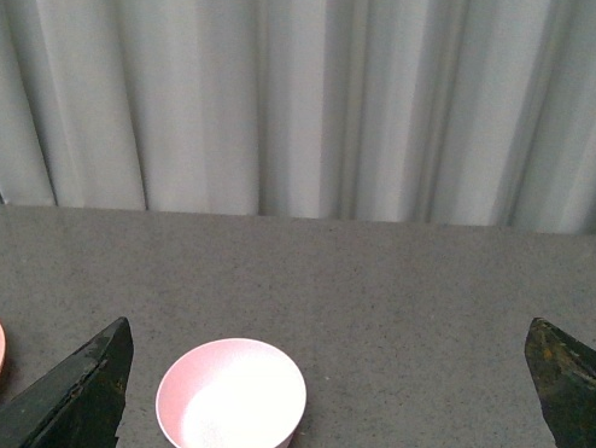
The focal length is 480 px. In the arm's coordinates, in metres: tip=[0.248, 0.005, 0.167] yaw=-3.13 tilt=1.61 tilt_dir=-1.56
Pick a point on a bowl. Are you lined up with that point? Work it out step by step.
Bowl: pixel (233, 408)
Where the gripper would land if lowered vertically: below the image
Gap right in the image ≈ -0.056 m
Gap up in the image ≈ 0.223 m
Image right, in the arm's axes = (cos(yaw), sin(yaw)) = (cos(-3.13), sin(-3.13)) = (-1.000, -0.012)
Image up, in the arm's axes = (-sin(yaw), cos(yaw)) = (0.012, -1.000)
Move = gap right · image right + gap up · image up = -0.056 · (-1.000, -0.012) + 0.223 · (0.012, -1.000) = (0.059, -0.222) m
New position = tip + move = (0.248, 0.005) + (0.059, -0.222) = (0.307, -0.217) m
Length of the move = √(0.059² + (-0.222)²) = 0.230 m
Lined up (within 0.02 m)? 0.230 ≥ 0.02, so no
